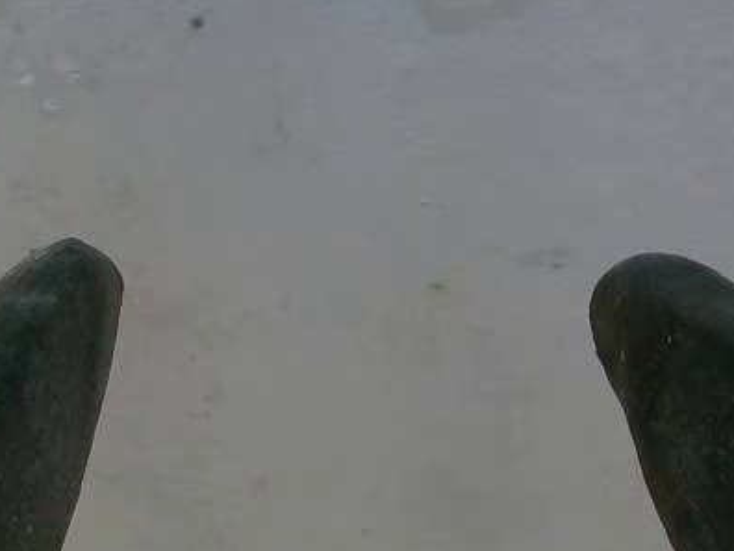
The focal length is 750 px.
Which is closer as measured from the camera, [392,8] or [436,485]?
[392,8]

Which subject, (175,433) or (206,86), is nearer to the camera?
(206,86)

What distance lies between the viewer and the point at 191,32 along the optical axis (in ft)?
1.428

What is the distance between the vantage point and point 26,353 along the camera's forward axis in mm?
71

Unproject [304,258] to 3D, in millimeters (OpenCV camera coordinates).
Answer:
(-41, -11, 478)

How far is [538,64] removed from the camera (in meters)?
0.390

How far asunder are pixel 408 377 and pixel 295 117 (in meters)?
0.181

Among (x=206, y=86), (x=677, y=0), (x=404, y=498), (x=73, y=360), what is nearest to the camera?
(x=73, y=360)

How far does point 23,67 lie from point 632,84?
0.376m

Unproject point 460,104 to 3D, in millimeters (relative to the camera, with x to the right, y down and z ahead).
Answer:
(49, -92, 410)

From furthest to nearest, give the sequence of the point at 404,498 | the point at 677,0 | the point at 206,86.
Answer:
the point at 404,498 → the point at 206,86 → the point at 677,0

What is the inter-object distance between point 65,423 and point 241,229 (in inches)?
16.06

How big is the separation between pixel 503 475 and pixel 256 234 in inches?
8.85

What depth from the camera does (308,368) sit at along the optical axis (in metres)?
0.512

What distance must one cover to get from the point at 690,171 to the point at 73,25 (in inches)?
14.54

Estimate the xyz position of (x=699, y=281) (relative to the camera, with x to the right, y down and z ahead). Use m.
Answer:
(0.039, 0.001, 0.093)

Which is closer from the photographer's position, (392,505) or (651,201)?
(651,201)

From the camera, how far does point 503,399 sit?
479mm

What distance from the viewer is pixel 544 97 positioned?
397 millimetres

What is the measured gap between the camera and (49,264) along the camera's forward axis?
0.286 ft

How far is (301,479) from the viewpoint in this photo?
55.7cm

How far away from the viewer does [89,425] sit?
0.296 ft

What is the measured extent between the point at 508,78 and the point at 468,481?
0.268 m
